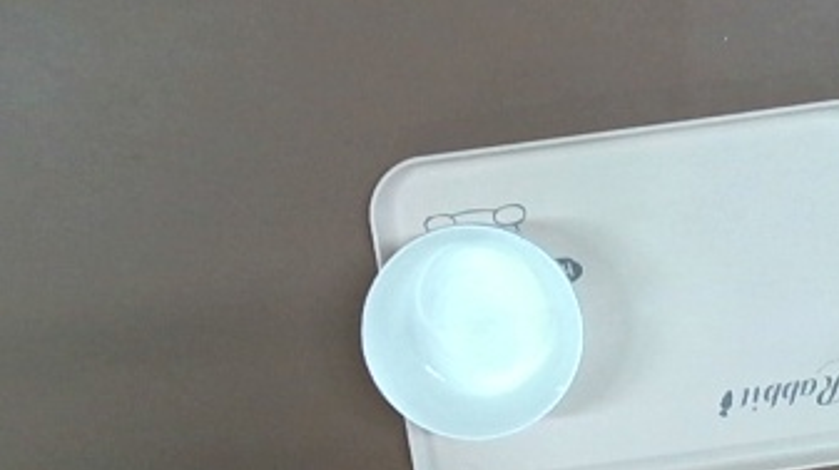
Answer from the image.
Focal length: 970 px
Does the tray at (753, 252) need to be pushed right or left to be horizontally centred in the photo?
=> left
From the bowl at (474, 336), in which camera directions and by how much does the tray at (753, 252) lie? Left/right, up/down, forward/back please.
=> 16.5 cm right; 5.0 cm up; 1.0 cm forward
So the gripper opens to 6 cm. Is the bowl at (474, 336) narrow enough for it?
=> no
